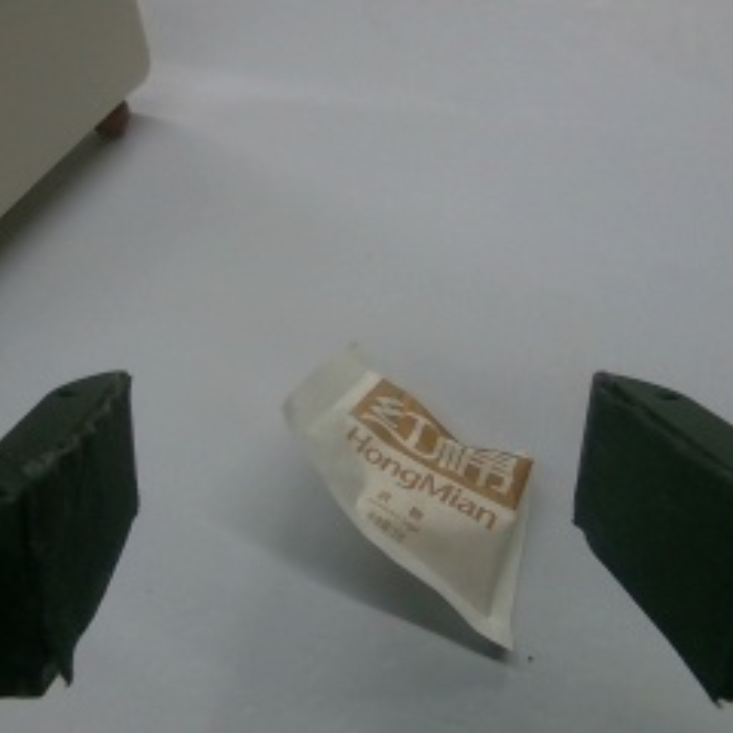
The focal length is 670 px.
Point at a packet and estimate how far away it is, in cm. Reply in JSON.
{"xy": [429, 493], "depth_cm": 14.8}
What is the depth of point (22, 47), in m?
0.197
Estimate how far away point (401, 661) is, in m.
0.139
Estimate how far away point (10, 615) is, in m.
0.069
